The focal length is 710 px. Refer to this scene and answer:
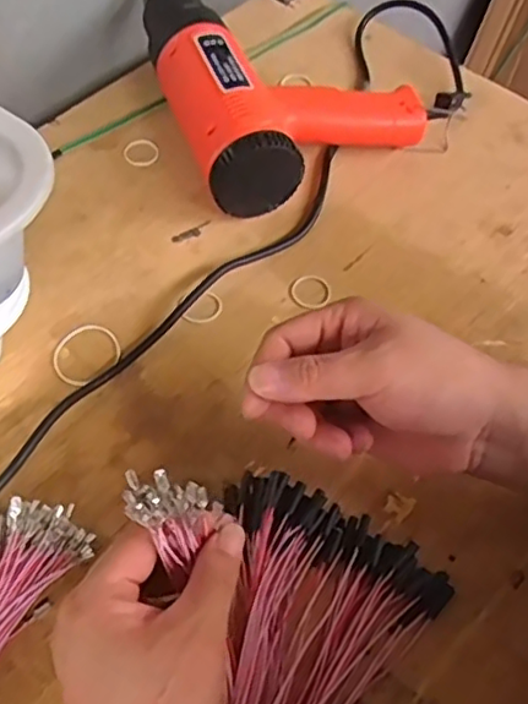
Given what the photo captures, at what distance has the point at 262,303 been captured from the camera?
507mm

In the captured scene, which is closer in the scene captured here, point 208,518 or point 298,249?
point 208,518

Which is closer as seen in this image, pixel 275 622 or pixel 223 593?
pixel 223 593

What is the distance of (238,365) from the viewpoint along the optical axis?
47.6 centimetres

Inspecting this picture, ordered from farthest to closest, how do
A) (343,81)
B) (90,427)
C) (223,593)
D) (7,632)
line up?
(343,81), (90,427), (7,632), (223,593)

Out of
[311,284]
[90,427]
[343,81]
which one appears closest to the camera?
[90,427]

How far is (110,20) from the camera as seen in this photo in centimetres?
69.2

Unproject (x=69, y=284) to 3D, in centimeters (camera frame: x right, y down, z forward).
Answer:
(-14.2, -4.9, 50.7)

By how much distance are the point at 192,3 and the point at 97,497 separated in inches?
16.66

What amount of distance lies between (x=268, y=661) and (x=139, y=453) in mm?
147

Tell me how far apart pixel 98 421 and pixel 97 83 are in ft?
1.388

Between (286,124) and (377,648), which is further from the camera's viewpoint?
(286,124)

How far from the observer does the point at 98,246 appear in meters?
0.531

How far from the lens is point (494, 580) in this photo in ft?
1.341

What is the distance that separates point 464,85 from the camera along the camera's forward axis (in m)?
0.653

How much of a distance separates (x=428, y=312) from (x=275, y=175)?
0.485 feet

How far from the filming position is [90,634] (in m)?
0.300

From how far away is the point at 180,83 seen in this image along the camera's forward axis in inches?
21.61

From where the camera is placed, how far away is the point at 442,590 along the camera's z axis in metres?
0.393

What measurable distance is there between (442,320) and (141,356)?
21.1cm

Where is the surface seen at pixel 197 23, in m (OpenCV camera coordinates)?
(-0.053, -0.261, 0.570)

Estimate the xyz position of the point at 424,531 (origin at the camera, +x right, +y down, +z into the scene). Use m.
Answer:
(0.095, 0.107, 0.424)

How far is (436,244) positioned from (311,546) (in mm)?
264
